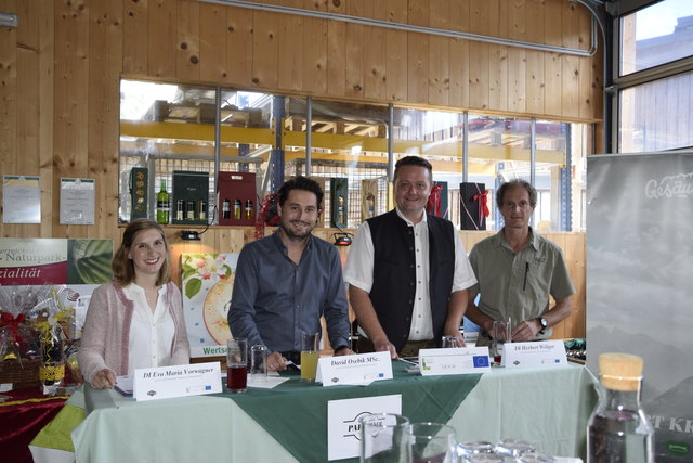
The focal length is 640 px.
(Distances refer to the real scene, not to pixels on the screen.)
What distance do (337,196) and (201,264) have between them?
1.34 m

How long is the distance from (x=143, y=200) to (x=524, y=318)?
322cm

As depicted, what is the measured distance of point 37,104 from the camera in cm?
493

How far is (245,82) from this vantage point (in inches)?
219

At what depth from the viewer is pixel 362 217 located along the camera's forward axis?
591cm

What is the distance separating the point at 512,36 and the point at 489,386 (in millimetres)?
5143

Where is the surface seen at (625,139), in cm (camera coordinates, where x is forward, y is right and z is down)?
(687, 297, -98)

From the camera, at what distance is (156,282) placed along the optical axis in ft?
8.86

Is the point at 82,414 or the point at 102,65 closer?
the point at 82,414

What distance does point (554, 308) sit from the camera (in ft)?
10.8

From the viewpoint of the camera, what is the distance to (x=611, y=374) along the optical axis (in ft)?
2.94

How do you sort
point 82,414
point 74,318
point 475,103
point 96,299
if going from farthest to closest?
point 475,103 → point 74,318 → point 96,299 → point 82,414

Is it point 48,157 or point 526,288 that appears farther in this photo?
point 48,157

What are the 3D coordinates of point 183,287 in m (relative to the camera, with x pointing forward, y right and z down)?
(5.27, -1.33, 0.46)

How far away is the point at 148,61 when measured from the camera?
5.23 metres

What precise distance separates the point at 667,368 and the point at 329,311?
1.82 m

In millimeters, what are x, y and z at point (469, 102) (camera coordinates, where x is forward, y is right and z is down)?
(6367, 1213, -1272)

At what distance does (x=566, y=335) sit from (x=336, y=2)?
405cm

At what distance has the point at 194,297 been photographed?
17.4ft

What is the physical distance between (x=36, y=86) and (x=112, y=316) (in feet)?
10.4

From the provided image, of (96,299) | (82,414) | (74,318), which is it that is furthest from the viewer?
(74,318)

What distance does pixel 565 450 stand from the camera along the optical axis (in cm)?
239

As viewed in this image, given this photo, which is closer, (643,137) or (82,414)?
(82,414)
